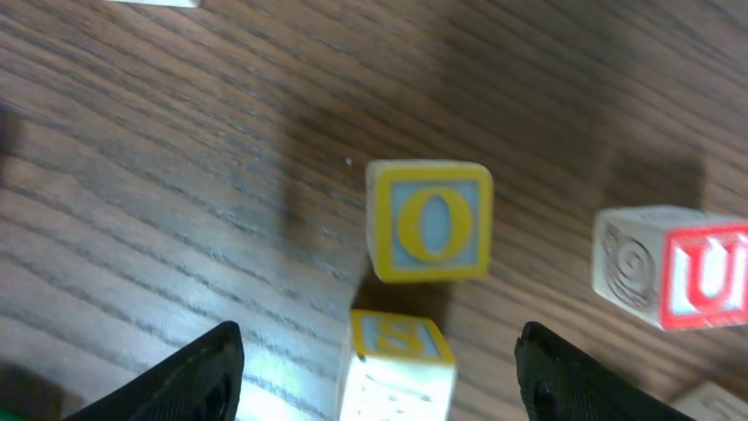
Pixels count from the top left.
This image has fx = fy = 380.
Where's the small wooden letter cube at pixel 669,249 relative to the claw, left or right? Right for the small wooden letter cube at pixel 669,249.
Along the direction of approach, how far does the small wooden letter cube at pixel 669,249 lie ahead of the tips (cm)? Still 1.9 centimeters.
